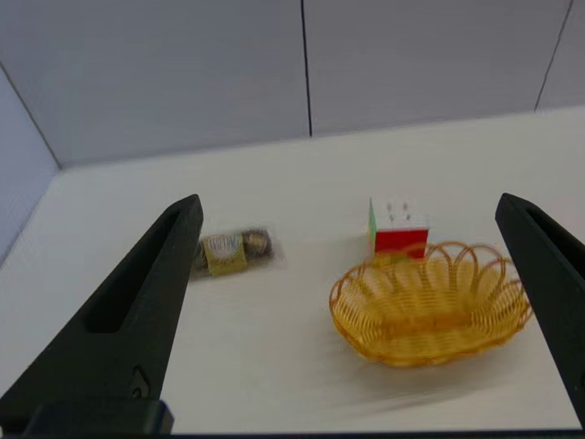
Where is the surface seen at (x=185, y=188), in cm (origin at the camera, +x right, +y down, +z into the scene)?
(-15.4, -4.5, 58.9)

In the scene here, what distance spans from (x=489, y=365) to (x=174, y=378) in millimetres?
282

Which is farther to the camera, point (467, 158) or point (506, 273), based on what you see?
point (467, 158)

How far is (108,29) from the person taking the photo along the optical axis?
533 mm

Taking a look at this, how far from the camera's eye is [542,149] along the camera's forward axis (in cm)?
57.9

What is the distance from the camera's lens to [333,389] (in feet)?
1.100

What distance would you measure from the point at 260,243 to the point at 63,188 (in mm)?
359

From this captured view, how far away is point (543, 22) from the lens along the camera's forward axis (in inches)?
22.68

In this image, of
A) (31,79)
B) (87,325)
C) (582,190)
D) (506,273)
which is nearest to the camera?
(87,325)

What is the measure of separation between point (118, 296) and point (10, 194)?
0.557 m

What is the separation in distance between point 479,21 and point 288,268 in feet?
1.528

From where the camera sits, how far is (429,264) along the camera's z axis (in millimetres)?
377

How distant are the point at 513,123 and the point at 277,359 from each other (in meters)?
0.568

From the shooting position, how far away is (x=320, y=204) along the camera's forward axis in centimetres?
53.1

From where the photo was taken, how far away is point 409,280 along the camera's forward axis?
380mm

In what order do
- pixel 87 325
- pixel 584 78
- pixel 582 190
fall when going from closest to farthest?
pixel 87 325 → pixel 582 190 → pixel 584 78

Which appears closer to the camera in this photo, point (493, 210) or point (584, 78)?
point (493, 210)

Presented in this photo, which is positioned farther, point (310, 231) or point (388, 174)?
point (388, 174)

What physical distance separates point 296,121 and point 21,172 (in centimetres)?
39.4

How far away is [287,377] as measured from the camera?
1.143 feet

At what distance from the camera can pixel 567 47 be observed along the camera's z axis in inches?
23.77

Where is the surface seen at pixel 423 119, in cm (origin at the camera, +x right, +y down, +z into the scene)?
(22.5, -17.2, 66.4)

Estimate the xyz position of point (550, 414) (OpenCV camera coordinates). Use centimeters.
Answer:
(20.7, 15.7, 29.6)
